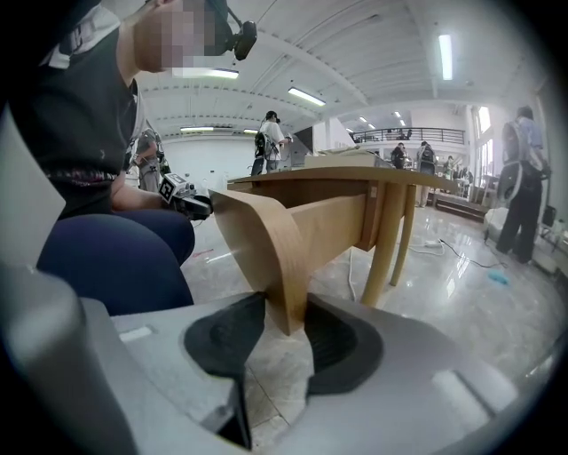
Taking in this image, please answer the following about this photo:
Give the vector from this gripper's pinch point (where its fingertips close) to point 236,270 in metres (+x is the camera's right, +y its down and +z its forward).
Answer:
(-0.255, 0.181, 0.566)

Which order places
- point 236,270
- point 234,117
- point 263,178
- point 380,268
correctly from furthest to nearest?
point 234,117, point 236,270, point 263,178, point 380,268

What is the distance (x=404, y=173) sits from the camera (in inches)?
4.61

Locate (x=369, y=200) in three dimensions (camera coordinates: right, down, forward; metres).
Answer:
(0.127, -0.040, 0.180)

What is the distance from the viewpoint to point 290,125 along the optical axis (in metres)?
4.98

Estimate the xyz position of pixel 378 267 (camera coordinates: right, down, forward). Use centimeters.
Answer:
(16.8, 7.4, 20.7)

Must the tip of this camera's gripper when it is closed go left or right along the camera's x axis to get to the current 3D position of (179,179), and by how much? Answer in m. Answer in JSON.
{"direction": "left", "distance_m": 0.324}

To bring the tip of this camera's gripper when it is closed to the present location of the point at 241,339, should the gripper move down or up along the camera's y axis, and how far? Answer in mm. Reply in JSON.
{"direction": "down", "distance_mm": 24}

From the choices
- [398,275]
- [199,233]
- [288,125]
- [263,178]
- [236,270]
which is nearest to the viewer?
[263,178]

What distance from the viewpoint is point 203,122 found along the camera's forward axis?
3.74 m

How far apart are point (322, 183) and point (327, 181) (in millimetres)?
10

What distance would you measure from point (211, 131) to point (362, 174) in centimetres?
680.7

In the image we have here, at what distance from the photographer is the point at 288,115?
4.11 m

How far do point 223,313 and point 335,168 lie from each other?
0.19 meters

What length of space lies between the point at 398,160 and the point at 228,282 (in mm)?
5945

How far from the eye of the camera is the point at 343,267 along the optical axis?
25.98 inches

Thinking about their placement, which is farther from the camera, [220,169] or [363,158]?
[220,169]

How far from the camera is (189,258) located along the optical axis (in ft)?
2.55

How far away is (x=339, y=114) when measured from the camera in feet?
11.51

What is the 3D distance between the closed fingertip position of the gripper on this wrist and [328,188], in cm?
17.1

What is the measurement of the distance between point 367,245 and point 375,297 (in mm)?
110

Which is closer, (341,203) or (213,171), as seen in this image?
(341,203)

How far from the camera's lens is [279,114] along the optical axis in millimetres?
4040

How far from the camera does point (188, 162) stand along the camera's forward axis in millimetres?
4705

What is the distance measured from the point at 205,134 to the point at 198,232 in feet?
19.14

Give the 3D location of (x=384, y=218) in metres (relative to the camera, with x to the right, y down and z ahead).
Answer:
(0.167, -0.014, 0.195)

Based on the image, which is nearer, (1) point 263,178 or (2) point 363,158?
(2) point 363,158
